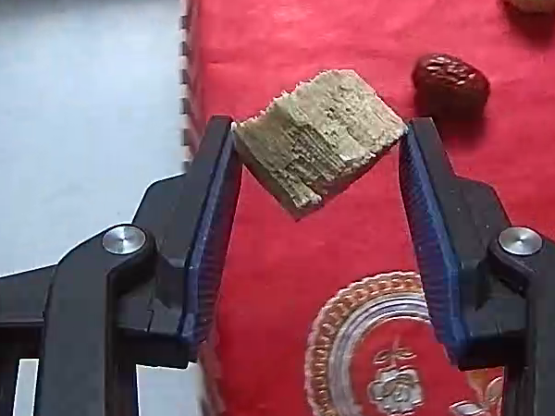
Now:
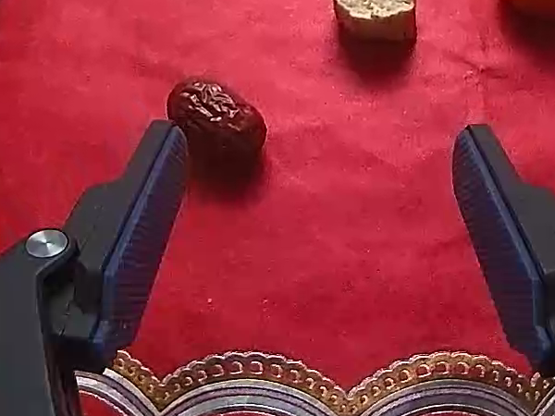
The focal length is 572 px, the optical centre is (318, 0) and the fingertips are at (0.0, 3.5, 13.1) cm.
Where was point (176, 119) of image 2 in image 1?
[424, 88]
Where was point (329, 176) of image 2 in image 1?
[530, 115]
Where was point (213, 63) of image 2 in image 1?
[423, 43]
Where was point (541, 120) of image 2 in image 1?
out of view
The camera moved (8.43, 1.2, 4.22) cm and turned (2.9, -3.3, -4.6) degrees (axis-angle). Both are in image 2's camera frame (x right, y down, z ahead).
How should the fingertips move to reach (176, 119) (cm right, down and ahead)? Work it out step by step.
Same point in image 1: (424, 88)
Lens distortion: small
Without the rotation = (424, 88) rotated by (-2.9, 3.3, 4.6) degrees = (451, 129)
Disparity in x = 451 − 176 = 275 px
Pixels from centre = 451 − 318 = 133 px
Depth = (focal length × move right − pixels from centre × move ahead) / disparity = (572 × 8.43 − 133 × 4.22) / 275 = (4821.96 − 561.26) / 275 = 4260.7 / 275 = 15.5 cm
Right of the camera ≈ -4.0 cm
Down from the camera ≈ 3.4 cm
Offset = (right, down, depth) − fingertips = (-4.0, 3.4, 15.5) − (0.0, 3.5, 13.1) = (-4.0, -0.1, 2.4) cm
Between the fingers? no
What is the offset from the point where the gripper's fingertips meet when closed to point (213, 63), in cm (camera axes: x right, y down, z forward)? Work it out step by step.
Same point in image 1: (423, 43)
Lens distortion: small
Without the rotation = (423, 43) rotated by (-2.9, 3.3, 4.6) degrees = (453, 83)
Disparity in x = 453 − 213 = 240 px
Pixels from centre = 453 − 318 = 135 px
Depth = (focal length × move right − pixels from centre × move ahead) / disparity = (572 × 8.43 − 135 × 4.22) / 240 = (4821.96 − 569.7) / 240 = 4252.26 / 240 = 17.7 cm
Right of the camera = (x − centre x) × depth / focal length = (213 − 318) × 17.7 / 572 = -3.2 cm
Down from the camera = (y − centre y) × depth / focal length = (63 − 0) × 17.7 / 572 = 1.9 cm
Offset = (right, down, depth) − fingertips = (-3.2, 1.9, 17.7) − (0.0, 3.5, 13.1) = (-3.2, -1.6, 4.6) cm
Between the fingers? no
